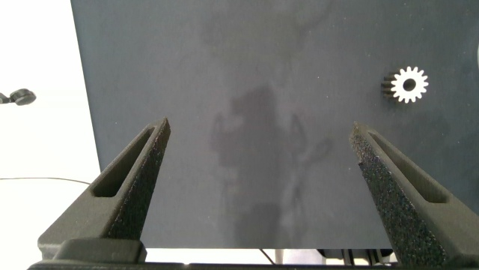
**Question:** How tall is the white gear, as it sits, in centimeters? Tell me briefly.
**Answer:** Its top is 2.5 cm up.

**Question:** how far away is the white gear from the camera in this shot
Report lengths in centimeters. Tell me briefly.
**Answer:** Its depth is about 28.6 cm.

